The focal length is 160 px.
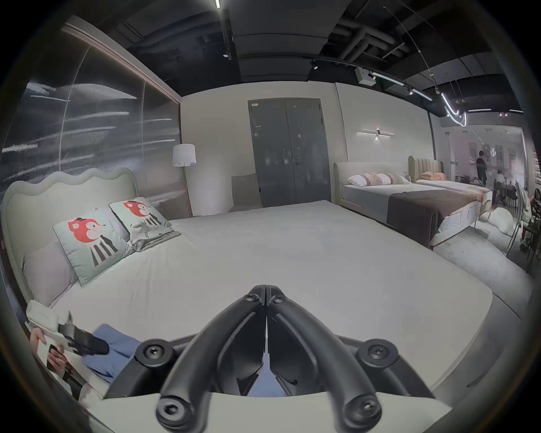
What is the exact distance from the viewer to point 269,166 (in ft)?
9.460

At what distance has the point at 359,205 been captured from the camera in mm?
2272

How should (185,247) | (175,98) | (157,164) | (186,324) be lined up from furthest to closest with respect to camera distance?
(175,98) > (157,164) > (185,247) > (186,324)

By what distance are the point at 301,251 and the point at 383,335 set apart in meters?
0.415

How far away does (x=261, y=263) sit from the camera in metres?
0.536

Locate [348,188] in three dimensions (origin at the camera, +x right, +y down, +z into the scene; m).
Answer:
(1.382, -0.510, 2.598)

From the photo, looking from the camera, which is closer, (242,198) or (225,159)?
(242,198)

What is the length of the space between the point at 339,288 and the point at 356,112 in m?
3.759

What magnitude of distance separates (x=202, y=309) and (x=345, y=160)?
340.7 cm

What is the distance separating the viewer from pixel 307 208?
49.33 inches

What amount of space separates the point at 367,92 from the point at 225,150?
353.0 centimetres

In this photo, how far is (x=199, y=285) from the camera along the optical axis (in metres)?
0.432

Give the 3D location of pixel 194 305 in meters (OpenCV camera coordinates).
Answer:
(-0.198, 0.229, 0.349)

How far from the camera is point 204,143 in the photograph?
2650mm

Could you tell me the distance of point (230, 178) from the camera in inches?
112.47

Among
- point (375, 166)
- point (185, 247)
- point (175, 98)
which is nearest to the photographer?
point (185, 247)

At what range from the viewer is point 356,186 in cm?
255.8

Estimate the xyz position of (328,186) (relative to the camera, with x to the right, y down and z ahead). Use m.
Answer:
(1.159, -0.631, 3.060)

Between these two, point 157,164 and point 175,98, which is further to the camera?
point 175,98

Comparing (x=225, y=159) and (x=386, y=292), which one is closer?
(x=386, y=292)

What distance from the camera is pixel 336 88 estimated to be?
2.500m

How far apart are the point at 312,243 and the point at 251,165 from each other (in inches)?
98.59

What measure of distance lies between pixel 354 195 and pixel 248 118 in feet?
7.701
